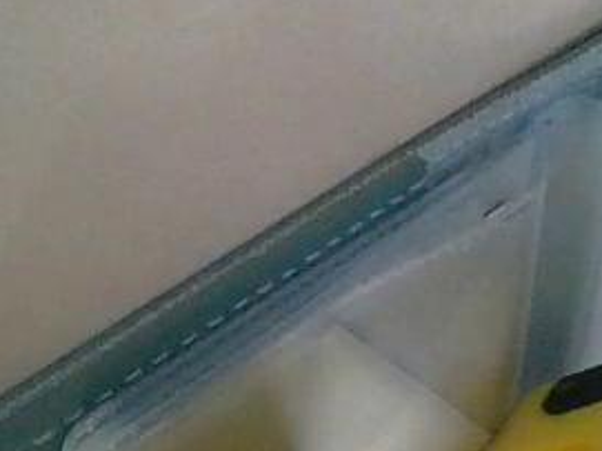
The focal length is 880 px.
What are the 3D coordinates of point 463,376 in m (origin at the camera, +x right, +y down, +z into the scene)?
(0.021, 0.019, 0.113)

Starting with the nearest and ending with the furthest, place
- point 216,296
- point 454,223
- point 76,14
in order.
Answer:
point 76,14, point 216,296, point 454,223

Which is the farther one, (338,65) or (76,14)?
(338,65)

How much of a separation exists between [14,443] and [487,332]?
0.065m

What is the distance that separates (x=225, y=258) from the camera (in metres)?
0.078

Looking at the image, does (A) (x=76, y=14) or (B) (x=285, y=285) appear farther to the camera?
(B) (x=285, y=285)

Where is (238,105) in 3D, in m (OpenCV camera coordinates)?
(-0.005, -0.010, 0.071)

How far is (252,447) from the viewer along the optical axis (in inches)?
3.31

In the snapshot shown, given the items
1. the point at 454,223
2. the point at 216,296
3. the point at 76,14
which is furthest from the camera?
the point at 454,223

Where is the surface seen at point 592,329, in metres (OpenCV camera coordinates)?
(0.047, 0.017, 0.143)

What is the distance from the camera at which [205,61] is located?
0.066 m

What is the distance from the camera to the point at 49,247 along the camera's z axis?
0.210ft

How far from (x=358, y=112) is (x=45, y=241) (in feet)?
0.110

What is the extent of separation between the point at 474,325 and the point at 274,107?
4.9cm

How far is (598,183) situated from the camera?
121mm

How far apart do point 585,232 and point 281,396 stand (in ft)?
0.197

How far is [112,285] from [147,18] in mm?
22

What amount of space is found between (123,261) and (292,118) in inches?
0.76

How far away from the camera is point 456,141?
95mm

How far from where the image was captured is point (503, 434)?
0.402ft

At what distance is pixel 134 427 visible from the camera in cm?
7.2

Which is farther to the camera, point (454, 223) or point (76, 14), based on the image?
point (454, 223)

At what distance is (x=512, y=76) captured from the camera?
101 millimetres
